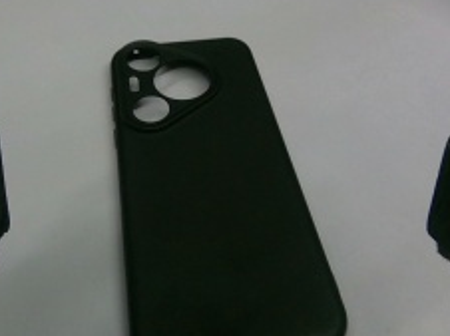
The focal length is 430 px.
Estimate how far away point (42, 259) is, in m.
0.175
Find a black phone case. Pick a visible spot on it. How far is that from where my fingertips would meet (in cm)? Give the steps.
Where the fingertips would meet: pixel (213, 162), depth ≈ 11.4 cm
Black phone case: pixel (233, 299), depth ≈ 15.6 cm
Ahead = object depth - fingertip depth = 15.6 - 11.4 = 4.2 cm
Right of the fingertips ≈ 1.1 cm
Down from the fingertips ≈ 5.3 cm
Total distance = sqrt(ahead^2 + right^2 + down^2) = sqrt(4.2^2 + 1.1^2 + 5.3^2) = 6.9 cm
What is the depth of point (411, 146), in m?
0.211
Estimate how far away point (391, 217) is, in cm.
18.8
